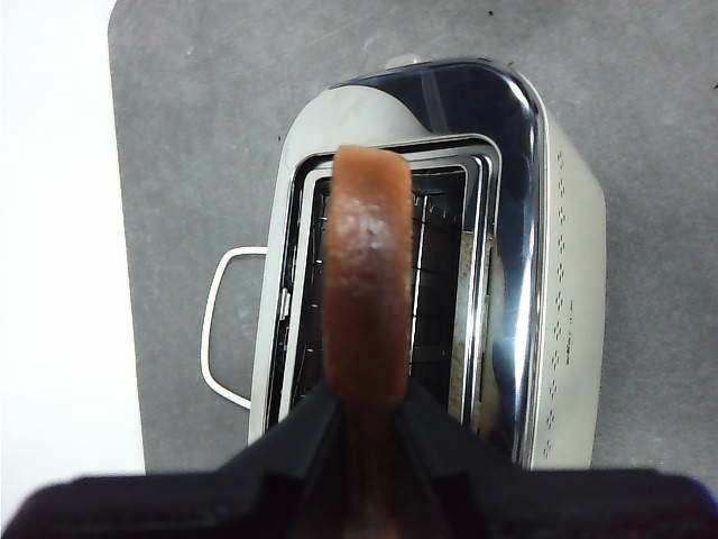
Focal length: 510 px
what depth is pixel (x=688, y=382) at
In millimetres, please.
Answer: 326
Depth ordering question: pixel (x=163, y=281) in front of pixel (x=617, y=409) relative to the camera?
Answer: no
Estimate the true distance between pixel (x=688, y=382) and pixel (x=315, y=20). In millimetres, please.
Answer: 478
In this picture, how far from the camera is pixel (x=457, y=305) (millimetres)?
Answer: 224
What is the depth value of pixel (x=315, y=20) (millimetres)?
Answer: 544
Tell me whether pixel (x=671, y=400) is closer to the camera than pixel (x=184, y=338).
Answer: yes
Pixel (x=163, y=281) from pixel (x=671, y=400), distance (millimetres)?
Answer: 548
